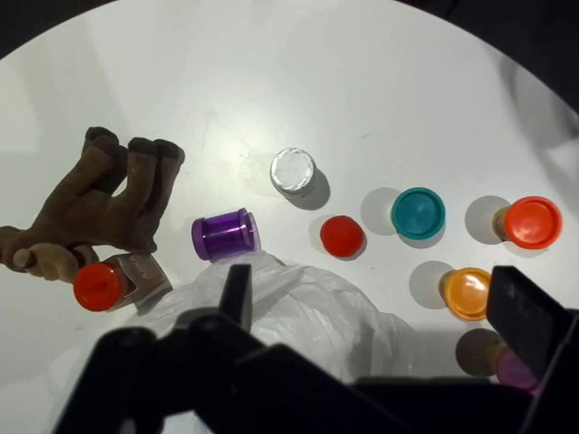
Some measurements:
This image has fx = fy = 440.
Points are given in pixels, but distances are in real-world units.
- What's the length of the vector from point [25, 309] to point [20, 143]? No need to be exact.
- 19 cm
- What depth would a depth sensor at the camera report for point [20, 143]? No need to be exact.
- 52 cm
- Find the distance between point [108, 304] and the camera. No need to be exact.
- 39 cm
